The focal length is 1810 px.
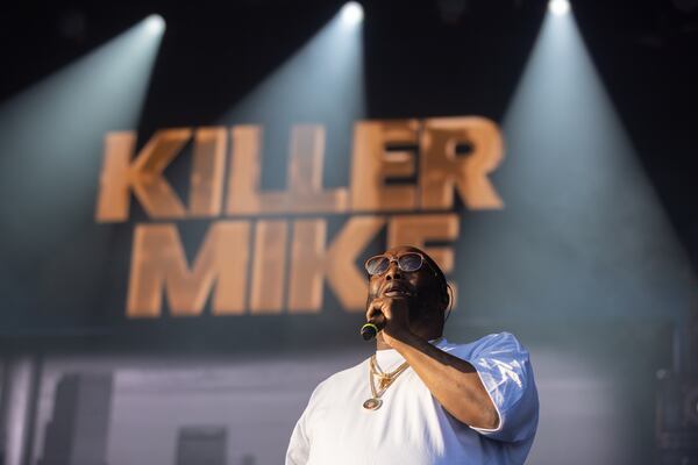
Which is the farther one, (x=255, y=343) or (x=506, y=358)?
(x=255, y=343)

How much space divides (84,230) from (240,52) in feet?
4.25

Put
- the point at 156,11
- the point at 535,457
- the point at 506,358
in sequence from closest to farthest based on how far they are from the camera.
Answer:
the point at 506,358, the point at 535,457, the point at 156,11

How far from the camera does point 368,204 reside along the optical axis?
8957 millimetres

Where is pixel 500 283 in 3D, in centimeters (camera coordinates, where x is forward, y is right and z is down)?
(850, 71, 24)

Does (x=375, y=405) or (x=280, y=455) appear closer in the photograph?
(x=375, y=405)

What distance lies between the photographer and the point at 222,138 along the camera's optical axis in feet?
31.2

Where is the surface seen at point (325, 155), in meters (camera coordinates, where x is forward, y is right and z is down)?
(9.17, -0.12, -0.39)

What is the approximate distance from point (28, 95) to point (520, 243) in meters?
3.18

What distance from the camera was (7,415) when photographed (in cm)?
881

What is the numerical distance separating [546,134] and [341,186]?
1.05 m

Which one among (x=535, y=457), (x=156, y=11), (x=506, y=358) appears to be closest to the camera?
(x=506, y=358)

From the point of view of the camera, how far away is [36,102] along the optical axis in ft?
33.4

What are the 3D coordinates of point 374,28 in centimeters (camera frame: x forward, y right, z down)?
(953, 13, -108)

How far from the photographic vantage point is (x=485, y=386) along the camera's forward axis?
3.06 metres

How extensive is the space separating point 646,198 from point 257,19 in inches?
96.8

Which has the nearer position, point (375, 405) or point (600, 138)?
point (375, 405)

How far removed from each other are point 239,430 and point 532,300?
1.49 metres

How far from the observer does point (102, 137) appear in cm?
976

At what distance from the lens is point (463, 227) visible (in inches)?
343

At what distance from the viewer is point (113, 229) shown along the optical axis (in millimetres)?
9302

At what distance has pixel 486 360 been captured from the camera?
3.17m

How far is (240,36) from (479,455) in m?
6.75
